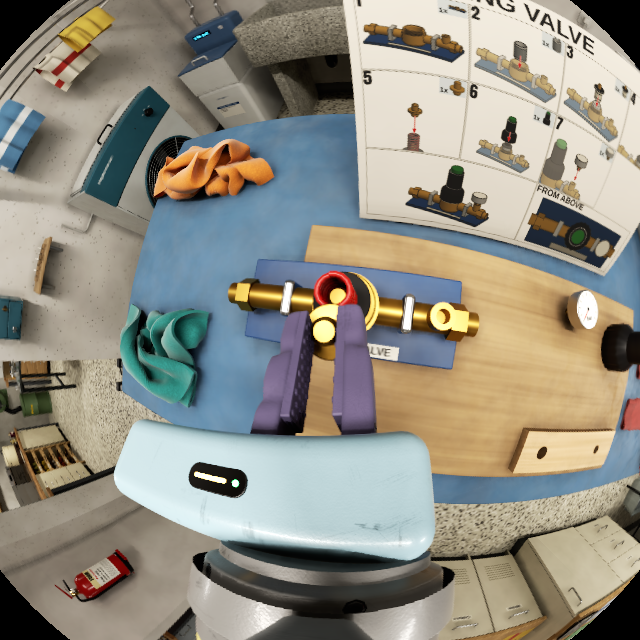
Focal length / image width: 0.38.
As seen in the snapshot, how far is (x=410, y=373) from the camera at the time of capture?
258mm

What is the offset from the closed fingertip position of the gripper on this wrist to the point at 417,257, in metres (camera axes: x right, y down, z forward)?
(0.105, -0.072, 0.146)

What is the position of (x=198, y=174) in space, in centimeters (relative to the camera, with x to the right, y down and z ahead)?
(-19.7, -23.6, 31.5)

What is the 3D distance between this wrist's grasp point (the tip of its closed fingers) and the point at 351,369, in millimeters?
40

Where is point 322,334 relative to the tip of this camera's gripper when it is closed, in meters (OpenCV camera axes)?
(-0.008, 0.007, -0.007)

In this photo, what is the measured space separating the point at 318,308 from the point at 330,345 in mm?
24

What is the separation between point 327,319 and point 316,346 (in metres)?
0.021

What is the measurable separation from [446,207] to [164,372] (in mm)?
447

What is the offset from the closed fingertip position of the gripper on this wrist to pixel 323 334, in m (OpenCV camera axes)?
(-0.008, 0.007, -0.007)

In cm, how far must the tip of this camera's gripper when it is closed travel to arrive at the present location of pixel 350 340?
2.5

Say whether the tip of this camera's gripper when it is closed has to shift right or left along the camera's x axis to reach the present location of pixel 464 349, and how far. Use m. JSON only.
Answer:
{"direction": "right", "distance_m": 0.156}

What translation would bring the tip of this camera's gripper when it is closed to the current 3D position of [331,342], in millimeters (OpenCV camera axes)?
(-4, 11, -7)

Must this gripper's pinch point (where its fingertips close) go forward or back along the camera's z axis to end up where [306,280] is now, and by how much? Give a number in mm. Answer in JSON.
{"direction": "forward", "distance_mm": 164}

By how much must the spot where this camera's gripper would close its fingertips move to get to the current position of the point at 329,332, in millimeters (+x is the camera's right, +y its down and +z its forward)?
(-5, 6, -8)

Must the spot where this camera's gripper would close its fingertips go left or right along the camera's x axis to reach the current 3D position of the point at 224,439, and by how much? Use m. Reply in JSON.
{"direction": "left", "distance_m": 0.036}

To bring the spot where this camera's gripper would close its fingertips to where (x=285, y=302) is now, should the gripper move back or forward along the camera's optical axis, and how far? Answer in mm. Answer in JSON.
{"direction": "forward", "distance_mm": 124}

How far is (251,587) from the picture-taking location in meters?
0.023

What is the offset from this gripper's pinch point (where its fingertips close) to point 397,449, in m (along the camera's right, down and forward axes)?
(0.008, 0.030, -0.071)

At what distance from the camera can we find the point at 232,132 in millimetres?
365

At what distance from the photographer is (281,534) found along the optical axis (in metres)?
0.038
